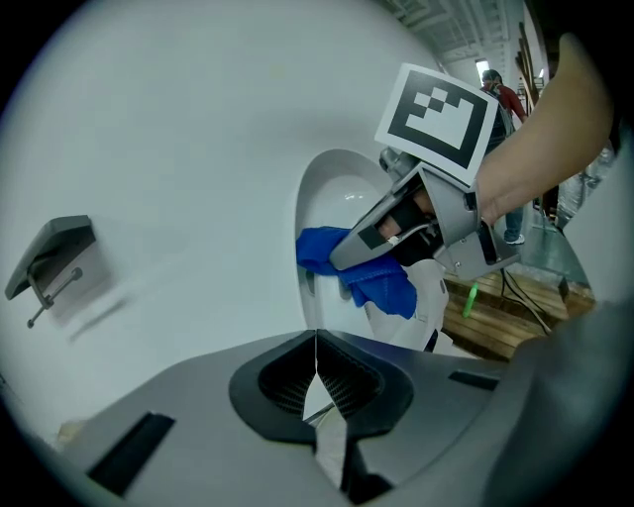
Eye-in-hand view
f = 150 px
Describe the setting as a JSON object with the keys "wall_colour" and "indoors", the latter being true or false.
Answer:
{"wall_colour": "white", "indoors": true}
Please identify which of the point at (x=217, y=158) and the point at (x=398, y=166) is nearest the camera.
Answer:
It's the point at (x=398, y=166).
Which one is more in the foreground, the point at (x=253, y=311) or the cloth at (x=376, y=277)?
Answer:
Going with the cloth at (x=376, y=277).
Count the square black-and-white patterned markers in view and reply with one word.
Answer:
One
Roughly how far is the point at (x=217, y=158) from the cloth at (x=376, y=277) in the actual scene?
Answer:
Estimated: 12.4 inches.
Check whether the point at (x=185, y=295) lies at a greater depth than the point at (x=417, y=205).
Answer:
yes
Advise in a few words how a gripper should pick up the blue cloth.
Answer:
Pinch a loose fold firmly
